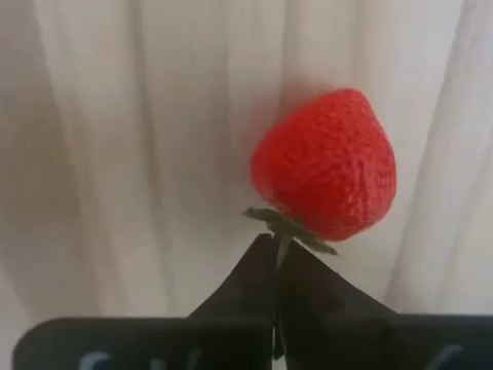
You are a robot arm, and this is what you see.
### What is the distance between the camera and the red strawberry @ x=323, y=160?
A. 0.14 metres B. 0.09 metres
B

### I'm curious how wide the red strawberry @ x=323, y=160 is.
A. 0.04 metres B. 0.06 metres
A

